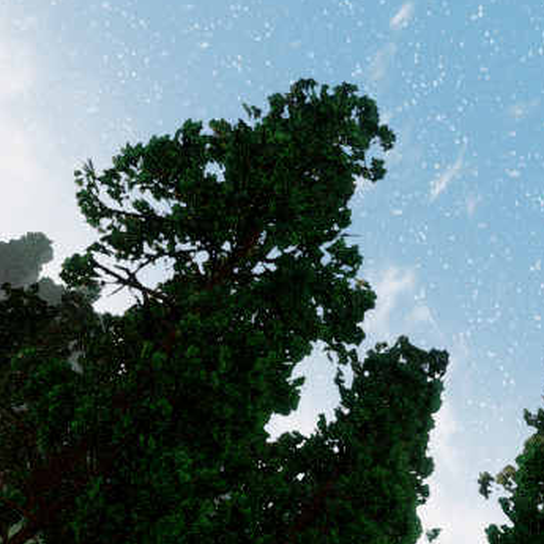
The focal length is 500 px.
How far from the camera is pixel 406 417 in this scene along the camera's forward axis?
948 inches

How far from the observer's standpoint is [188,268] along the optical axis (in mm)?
38973

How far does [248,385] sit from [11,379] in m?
37.1

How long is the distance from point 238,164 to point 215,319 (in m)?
9.14

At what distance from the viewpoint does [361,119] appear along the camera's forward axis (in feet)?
152

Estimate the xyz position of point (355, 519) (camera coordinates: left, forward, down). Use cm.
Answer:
(-351, 2072, 1005)

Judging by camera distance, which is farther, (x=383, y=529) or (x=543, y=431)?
(x=543, y=431)

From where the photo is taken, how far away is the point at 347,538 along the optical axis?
19.1m

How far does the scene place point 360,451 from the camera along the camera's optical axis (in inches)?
885

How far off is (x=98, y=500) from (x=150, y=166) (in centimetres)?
1596

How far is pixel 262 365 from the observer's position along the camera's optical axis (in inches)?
847

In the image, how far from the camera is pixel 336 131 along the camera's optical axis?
1594 inches

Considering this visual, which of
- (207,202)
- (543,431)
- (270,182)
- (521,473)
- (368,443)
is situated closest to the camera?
(521,473)

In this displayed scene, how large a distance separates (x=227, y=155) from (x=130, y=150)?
5.88 metres

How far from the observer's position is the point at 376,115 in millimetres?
45104

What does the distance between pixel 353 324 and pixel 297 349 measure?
981cm

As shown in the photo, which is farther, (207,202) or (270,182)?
(207,202)

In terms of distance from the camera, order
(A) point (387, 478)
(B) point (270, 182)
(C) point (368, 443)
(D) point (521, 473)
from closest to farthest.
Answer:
(D) point (521, 473), (A) point (387, 478), (C) point (368, 443), (B) point (270, 182)

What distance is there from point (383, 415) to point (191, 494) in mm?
10321

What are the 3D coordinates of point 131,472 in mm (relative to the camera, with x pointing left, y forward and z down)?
(5768, 22086, 8351)

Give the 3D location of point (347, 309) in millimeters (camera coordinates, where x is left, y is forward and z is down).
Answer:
(-4949, 31876, 2325)

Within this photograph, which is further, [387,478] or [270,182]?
[270,182]

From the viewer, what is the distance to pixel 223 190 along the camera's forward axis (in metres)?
30.6
